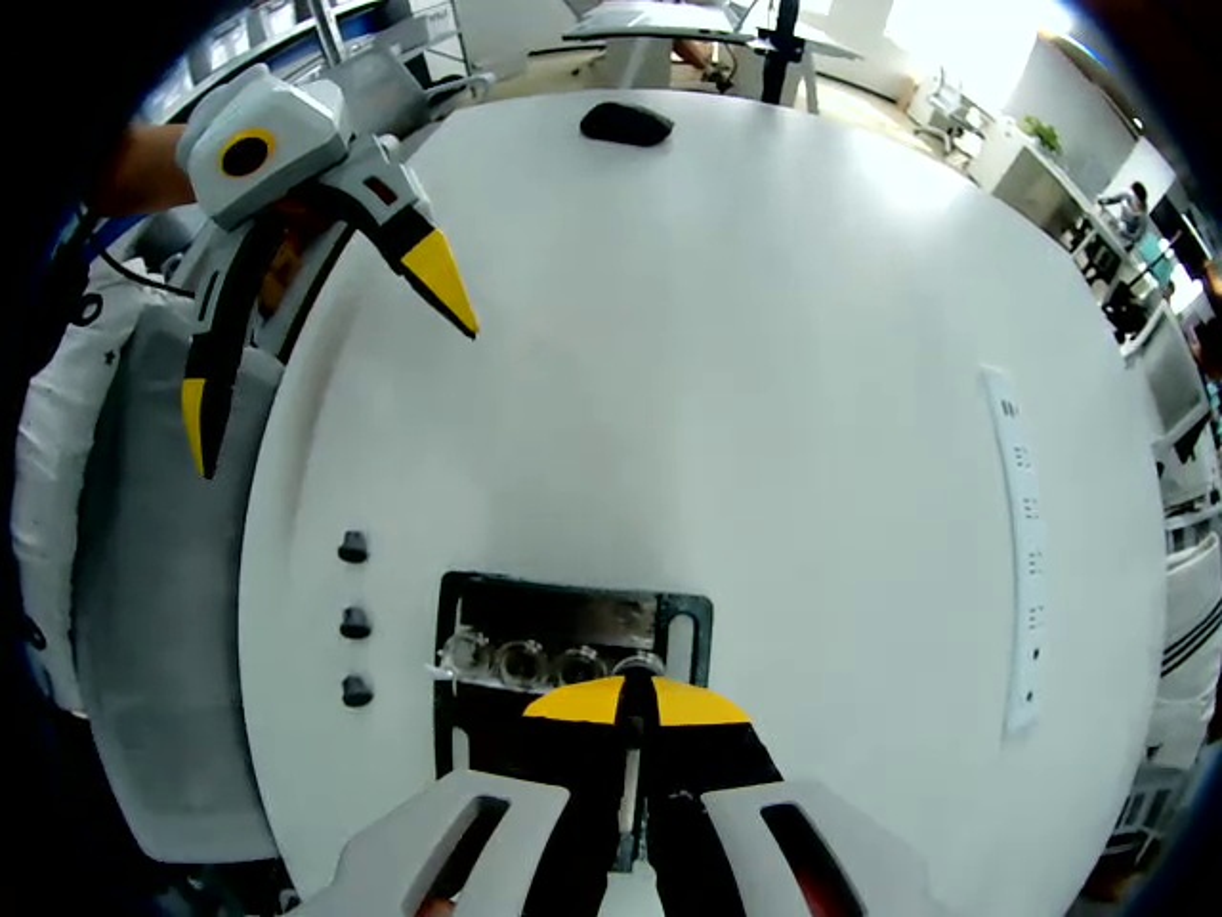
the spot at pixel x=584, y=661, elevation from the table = 51 millimeters.
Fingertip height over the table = 63 millimeters.
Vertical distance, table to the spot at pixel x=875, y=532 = 0 millimeters.
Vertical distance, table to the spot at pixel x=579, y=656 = 51 millimeters.
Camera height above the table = 200 millimeters.
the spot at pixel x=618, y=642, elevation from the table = 45 millimeters.
